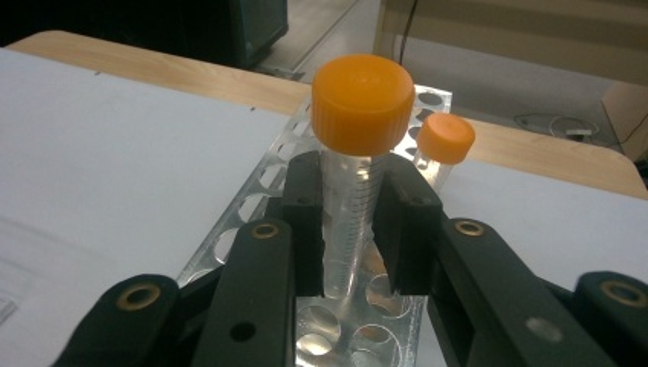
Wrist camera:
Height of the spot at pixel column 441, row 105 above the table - 7 centimeters.
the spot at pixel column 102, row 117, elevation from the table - 0 centimeters.
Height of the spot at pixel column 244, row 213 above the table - 7 centimeters.
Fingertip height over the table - 12 centimeters.
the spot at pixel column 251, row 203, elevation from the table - 7 centimeters.
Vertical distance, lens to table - 20 centimeters.
